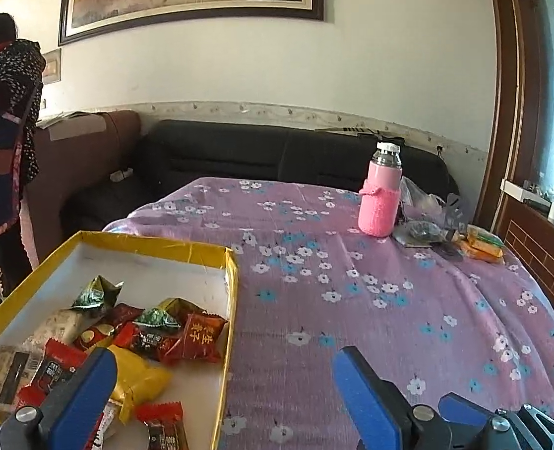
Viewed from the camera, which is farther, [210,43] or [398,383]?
[210,43]

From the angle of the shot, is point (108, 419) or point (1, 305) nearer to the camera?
point (108, 419)

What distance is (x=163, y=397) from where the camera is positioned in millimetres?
204

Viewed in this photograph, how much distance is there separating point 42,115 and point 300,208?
2.388m

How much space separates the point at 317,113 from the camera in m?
1.734

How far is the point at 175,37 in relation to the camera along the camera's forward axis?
162.4 centimetres

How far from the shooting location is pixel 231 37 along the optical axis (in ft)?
5.297

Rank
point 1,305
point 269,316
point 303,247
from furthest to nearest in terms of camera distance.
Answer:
point 303,247
point 269,316
point 1,305

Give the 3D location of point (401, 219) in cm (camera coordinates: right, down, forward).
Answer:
(28.5, -2.0, 65.6)

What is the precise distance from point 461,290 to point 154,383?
0.468 m

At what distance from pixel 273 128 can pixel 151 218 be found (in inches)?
51.88

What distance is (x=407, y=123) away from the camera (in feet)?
5.552

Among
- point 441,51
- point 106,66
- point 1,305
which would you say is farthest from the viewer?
point 106,66

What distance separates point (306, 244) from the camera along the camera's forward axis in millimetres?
500

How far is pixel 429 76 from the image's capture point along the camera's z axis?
1574mm

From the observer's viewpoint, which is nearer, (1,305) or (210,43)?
(1,305)

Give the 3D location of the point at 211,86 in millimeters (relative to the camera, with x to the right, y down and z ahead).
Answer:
(-369, -866, 1733)

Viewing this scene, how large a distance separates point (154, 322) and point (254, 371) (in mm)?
106

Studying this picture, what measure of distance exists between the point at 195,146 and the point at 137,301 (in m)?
1.470

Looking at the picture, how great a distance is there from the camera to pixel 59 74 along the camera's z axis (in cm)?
170.6

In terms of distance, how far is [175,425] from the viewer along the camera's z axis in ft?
0.563

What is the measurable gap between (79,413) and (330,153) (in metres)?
1.650

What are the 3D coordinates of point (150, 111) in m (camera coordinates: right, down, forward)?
(-0.798, -0.774, 1.801)
